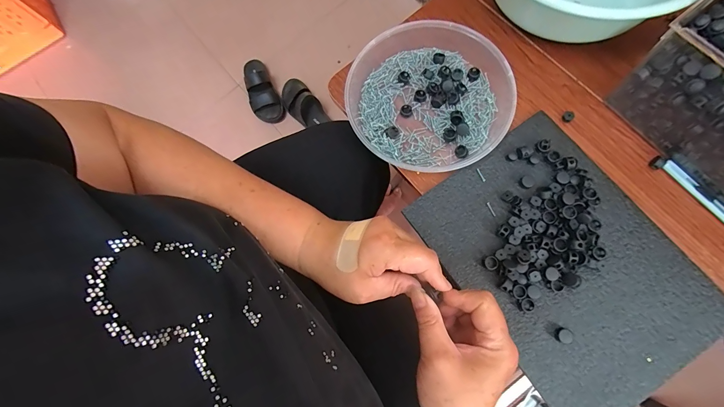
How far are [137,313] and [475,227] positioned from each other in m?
0.367

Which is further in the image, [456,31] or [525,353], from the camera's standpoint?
[456,31]

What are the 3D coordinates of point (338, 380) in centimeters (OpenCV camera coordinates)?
(-1.5, 11.4, 20.1)

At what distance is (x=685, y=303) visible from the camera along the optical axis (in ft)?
1.243

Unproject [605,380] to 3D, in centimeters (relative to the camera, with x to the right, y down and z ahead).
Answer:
(28.4, 20.6, 36.3)

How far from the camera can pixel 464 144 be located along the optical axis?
1.445ft

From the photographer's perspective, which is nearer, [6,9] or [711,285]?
[711,285]

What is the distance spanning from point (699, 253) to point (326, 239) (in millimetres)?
485

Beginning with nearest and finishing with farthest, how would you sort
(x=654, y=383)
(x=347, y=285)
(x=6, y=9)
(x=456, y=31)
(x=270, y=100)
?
(x=347, y=285), (x=654, y=383), (x=456, y=31), (x=270, y=100), (x=6, y=9)

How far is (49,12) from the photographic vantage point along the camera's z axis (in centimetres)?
163.9

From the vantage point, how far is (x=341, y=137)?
469mm

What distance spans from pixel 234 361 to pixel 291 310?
0.045 metres

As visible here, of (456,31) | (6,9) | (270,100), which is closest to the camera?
(456,31)

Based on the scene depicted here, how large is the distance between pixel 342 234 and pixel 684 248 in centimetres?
45.6

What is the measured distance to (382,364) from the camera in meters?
0.370

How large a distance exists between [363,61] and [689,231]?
497 millimetres

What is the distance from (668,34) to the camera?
0.339 metres

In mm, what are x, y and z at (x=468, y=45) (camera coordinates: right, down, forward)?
(162, -242, 475)

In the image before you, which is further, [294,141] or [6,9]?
[6,9]

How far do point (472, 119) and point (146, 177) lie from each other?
40.2cm

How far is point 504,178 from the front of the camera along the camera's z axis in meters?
0.425

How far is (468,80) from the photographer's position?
0.468 meters

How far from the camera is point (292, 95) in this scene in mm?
1048
